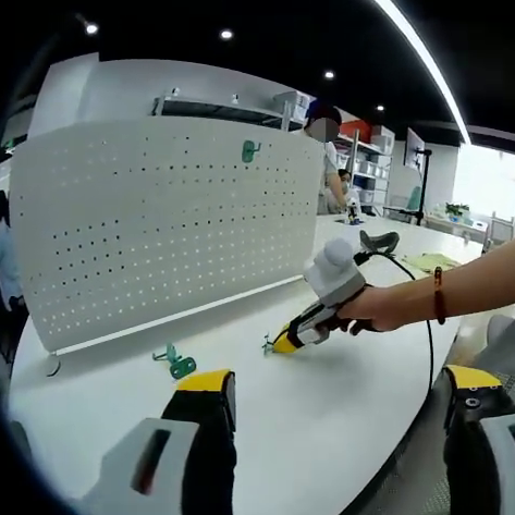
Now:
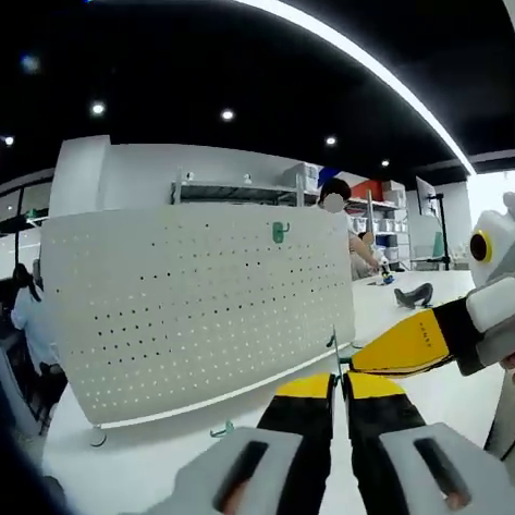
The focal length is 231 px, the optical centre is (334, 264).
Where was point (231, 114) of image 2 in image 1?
[230, 35]
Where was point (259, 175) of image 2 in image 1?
[247, 97]
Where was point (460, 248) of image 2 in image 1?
[435, 208]
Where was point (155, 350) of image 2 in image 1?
[108, 267]
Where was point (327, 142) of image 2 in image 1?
[325, 75]
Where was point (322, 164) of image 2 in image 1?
[315, 96]
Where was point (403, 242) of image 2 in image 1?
[380, 187]
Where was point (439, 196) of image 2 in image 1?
[427, 152]
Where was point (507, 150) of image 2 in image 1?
[510, 133]
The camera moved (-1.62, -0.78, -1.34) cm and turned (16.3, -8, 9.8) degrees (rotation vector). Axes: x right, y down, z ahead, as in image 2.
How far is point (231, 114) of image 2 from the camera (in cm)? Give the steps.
Match in image 1: (230, 35)
Lens distortion: too large to triangulate
Estimated depth ~ 198.2 cm
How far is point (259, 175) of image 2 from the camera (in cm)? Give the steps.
Match in image 1: (247, 97)
Lens distortion: too large to triangulate
Estimated depth ~ 306.2 cm
